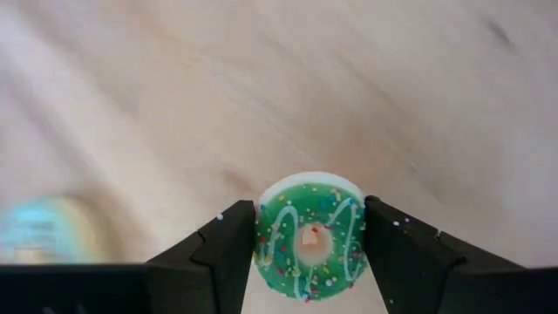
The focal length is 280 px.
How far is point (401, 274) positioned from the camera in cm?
7.6

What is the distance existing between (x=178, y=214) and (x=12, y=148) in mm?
168

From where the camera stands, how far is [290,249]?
3.58 inches

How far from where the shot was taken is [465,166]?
0.12 metres

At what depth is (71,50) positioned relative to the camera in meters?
0.19

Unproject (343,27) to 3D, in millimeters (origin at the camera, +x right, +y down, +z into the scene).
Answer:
(29, -60, 128)

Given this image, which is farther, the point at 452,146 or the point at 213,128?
the point at 213,128

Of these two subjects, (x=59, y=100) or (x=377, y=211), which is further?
(x=59, y=100)

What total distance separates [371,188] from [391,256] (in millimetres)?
55

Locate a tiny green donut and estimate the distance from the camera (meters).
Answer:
(310, 235), 0.092 meters

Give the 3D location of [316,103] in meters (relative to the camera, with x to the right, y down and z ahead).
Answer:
(0.018, -0.027, 0.137)

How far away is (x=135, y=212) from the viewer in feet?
0.62

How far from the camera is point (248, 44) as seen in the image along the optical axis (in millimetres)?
145

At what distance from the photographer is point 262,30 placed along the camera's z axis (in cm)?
14.2

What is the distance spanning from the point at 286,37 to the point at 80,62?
0.15 metres

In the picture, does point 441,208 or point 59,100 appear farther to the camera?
point 59,100

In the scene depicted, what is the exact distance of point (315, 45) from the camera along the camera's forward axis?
0.13 m

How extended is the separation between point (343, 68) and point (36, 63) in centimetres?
22.3
